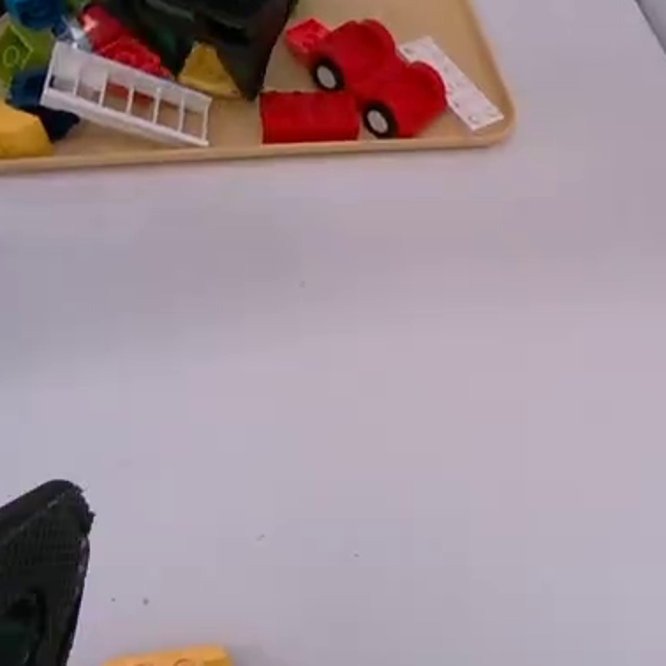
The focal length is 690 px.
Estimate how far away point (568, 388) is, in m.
0.411
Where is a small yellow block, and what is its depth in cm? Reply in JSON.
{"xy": [205, 74], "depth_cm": 45.8}
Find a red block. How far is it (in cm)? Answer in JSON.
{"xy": [295, 115], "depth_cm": 45.5}
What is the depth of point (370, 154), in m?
0.480
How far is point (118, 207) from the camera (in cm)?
41.7
